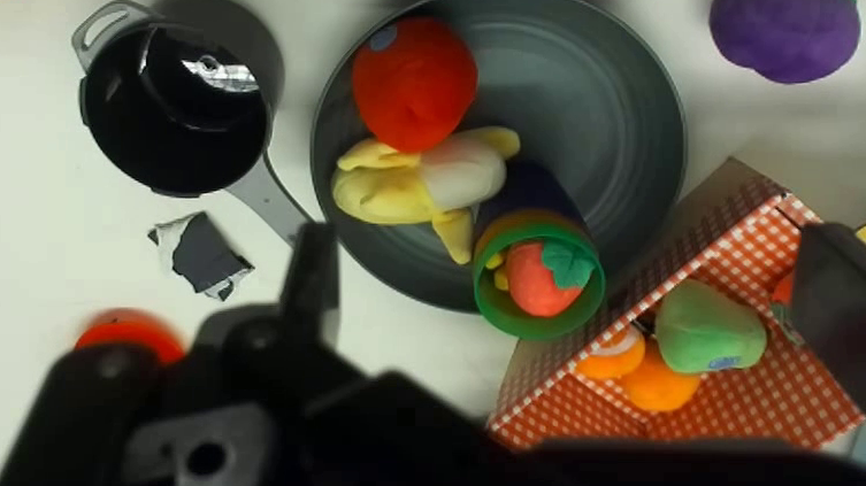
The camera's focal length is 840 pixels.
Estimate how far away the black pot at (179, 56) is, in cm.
54.6
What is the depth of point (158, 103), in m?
0.57
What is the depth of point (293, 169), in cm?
61.2
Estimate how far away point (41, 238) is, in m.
0.66
